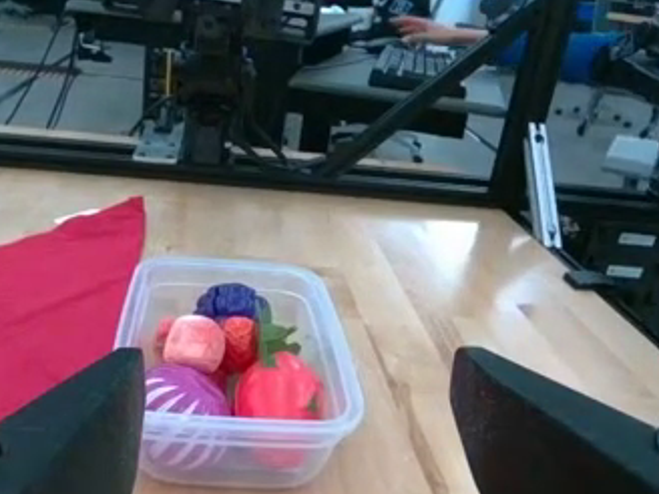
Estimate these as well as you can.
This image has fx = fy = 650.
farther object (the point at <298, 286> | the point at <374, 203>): the point at <374, 203>
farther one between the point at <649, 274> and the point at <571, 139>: the point at <571, 139>
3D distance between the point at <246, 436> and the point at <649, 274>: 74.8 centimeters
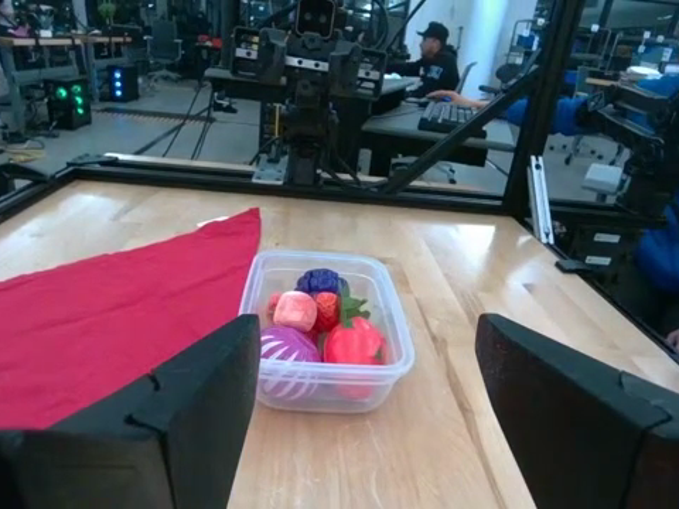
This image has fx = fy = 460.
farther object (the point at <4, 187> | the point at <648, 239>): the point at <648, 239>
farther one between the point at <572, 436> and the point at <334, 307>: the point at <334, 307>
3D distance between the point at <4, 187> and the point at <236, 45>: 40.1 centimeters
